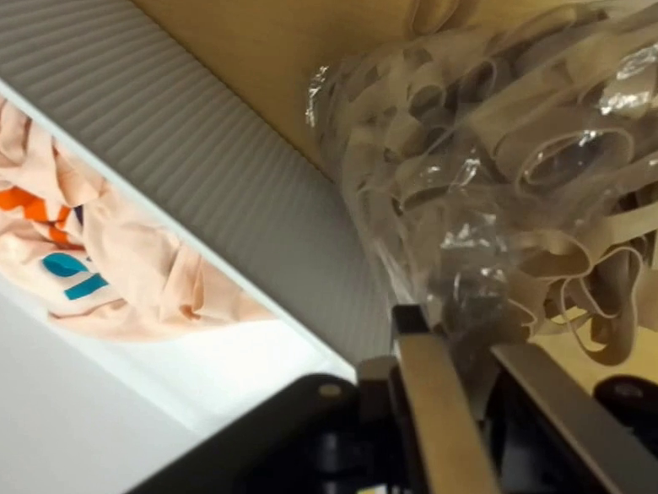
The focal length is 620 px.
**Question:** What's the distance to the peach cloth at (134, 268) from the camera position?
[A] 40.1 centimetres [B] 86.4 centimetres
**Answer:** [A]

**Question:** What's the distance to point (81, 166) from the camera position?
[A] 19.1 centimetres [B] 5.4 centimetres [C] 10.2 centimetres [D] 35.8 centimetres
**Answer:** [D]

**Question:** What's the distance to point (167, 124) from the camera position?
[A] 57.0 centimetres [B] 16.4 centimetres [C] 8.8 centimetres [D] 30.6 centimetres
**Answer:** [D]

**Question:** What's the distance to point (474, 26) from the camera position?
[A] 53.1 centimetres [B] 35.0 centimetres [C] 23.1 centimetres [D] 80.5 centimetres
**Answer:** [B]

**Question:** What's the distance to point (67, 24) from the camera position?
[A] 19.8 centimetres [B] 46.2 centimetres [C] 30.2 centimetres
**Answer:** [C]

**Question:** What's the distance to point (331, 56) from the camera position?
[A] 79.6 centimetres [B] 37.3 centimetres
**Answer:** [B]

